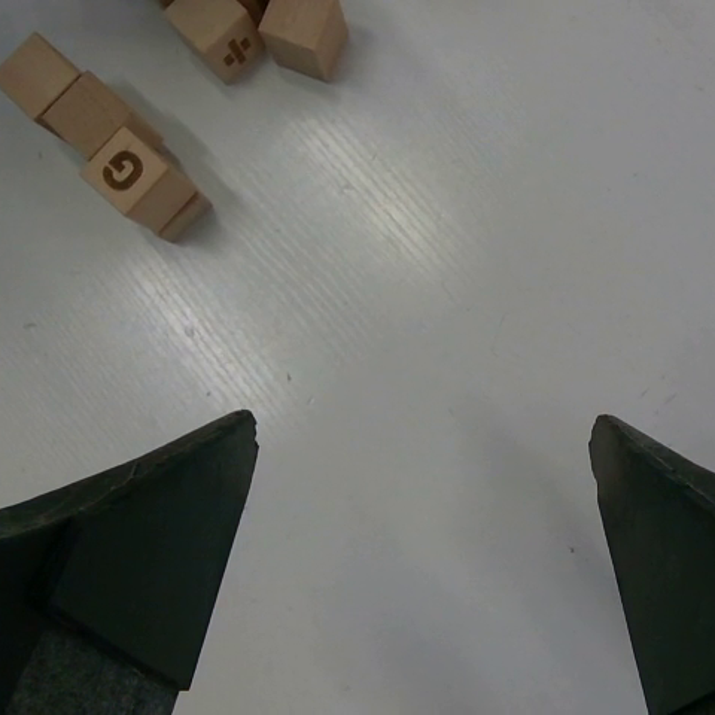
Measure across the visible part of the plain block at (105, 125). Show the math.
True size ≈ 3.0 cm
Opposite edges: (80, 153), (125, 104)
Apparent size = sqrt((125 - 80)^2 + (153 - 104)^2) = 67 px
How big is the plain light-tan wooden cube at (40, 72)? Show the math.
True size ≈ 3.0 cm
Opposite edges: (12, 100), (60, 53)
Apparent size = sqrt((60 - 12)^2 + (100 - 53)^2) = 67 px
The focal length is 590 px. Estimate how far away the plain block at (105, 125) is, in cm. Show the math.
Distance from the camera = focal length * true size / apparent size = 590 * 3.0 / 67 = 26.4 cm
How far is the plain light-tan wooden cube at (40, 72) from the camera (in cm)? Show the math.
Distance from the camera = focal length * true size / apparent size = 590 * 3.0 / 67 = 26.4 cm
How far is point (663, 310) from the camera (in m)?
0.29
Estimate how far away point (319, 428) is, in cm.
29.1
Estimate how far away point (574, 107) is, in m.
0.30
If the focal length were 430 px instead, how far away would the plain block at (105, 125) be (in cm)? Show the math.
Distance from the camera = focal length * true size / apparent size = 430 * 3.0 / 67 = 19.3 cm
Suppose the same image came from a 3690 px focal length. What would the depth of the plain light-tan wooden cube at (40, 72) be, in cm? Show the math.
Distance from the camera = focal length * true size / apparent size = 3690 * 3.0 / 67 = 165.2 cm
